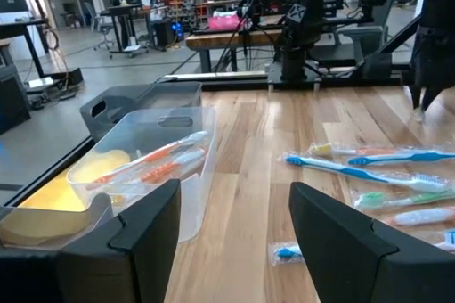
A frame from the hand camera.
Would a person facing the camera need to reach to their right to get the blue toothbrush at (424,183)?
no
Were the green toothbrush at (374,200) moved across to the gripper's other side, would it appear right of the gripper in the image?
no
